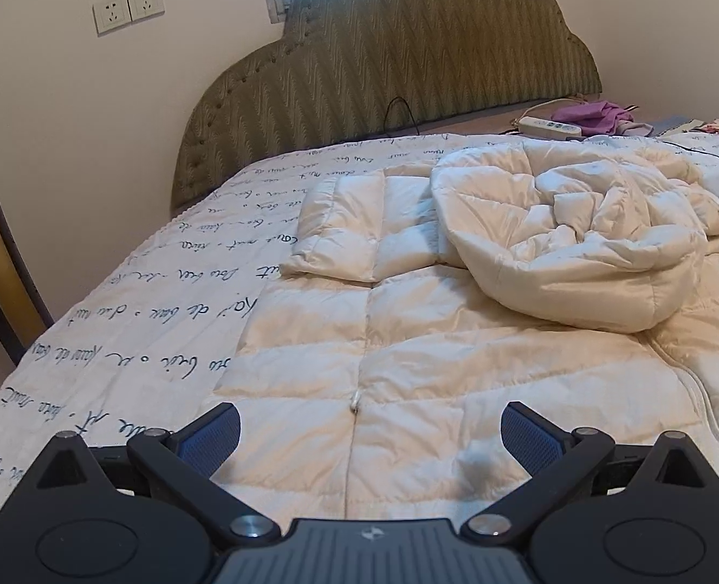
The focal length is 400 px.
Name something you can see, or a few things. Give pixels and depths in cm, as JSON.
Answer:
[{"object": "green padded headboard", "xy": [403, 69], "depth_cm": 109.7}, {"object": "cream quilted puffer jacket", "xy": [431, 372], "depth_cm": 20.5}, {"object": "white bedspread", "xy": [160, 318], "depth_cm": 33.4}]

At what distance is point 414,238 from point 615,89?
2267 millimetres

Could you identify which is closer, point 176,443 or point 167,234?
point 176,443

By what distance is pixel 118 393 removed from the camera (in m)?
0.25

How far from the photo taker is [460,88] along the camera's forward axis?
123.8cm

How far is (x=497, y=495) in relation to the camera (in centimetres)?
14.1

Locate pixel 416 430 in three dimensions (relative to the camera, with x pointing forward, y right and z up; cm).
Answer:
(17.8, 2.6, -6.4)

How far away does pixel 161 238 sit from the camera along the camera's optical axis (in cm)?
50.1

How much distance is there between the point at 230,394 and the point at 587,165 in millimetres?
320

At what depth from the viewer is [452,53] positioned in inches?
46.03

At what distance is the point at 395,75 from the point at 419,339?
3.607 feet

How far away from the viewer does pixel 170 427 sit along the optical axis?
21.7cm

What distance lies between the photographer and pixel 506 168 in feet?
1.12

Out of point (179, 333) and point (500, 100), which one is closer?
point (179, 333)

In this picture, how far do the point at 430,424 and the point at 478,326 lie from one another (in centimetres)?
7.5

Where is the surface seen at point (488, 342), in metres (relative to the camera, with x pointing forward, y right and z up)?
(0.216, 0.071, -0.027)

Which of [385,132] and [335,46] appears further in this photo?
[385,132]

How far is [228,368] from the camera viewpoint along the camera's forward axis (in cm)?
23.7
